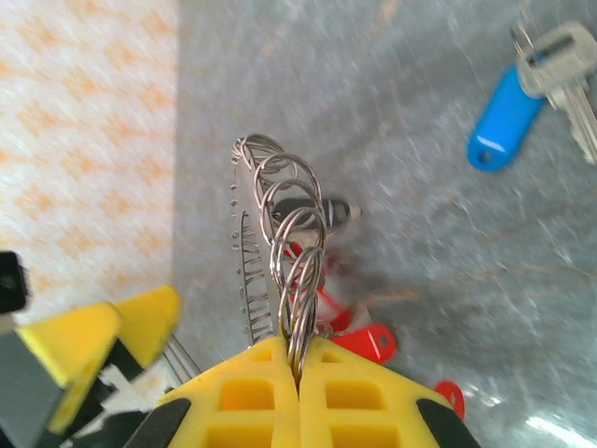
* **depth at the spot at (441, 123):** 18.3 cm
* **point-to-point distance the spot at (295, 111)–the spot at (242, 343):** 24.9 cm
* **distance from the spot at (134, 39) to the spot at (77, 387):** 70.4 cm
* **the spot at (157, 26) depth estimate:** 70.8 cm
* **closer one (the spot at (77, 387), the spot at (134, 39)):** the spot at (77, 387)
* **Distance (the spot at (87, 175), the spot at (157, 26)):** 32.0 cm
